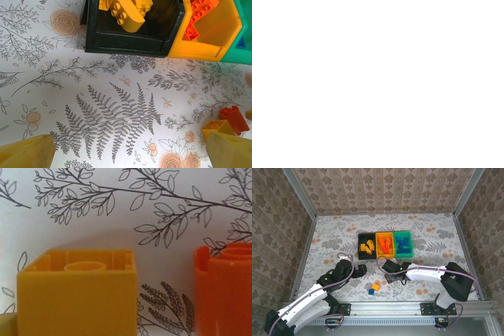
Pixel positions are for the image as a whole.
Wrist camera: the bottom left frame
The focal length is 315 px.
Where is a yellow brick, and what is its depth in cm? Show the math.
Position in the image: (77, 322)
Endpoints: (17, 324), (136, 324)
Apparent size = 136 - 17 = 119 px
Real size: about 3.1 cm
Depth = focal length * real size / apparent size = 315 * 3.1 / 119 = 8.2 cm
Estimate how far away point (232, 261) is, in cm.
9.2
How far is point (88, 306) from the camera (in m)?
0.082
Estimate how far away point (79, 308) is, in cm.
8.2
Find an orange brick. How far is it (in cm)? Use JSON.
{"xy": [241, 315], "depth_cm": 9.2}
